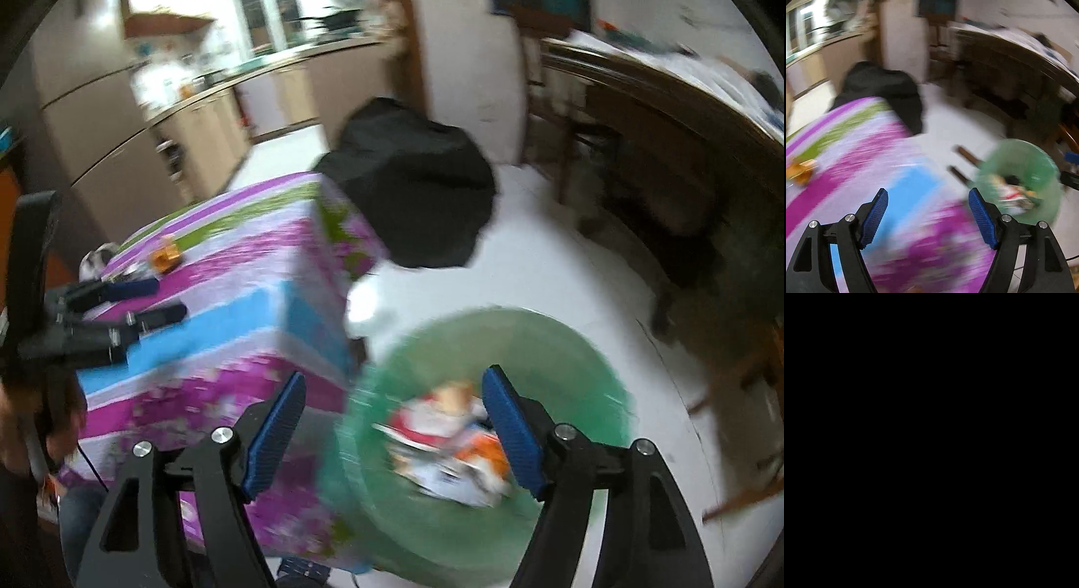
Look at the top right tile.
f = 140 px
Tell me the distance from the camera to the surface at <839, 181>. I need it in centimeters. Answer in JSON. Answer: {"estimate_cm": 20.0}
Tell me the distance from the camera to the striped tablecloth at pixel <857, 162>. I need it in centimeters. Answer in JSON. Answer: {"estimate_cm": 23.0}
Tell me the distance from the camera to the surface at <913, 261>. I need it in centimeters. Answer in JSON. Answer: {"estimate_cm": 13.5}
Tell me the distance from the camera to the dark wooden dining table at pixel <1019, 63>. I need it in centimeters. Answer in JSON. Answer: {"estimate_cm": 57.7}
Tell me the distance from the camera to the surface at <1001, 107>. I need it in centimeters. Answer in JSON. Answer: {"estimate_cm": 101.7}
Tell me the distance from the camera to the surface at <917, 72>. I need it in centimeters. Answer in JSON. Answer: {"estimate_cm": 147.6}
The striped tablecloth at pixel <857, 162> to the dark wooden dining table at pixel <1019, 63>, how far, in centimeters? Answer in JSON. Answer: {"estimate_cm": 89.4}
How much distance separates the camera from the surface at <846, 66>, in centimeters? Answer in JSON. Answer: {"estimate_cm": 107.5}
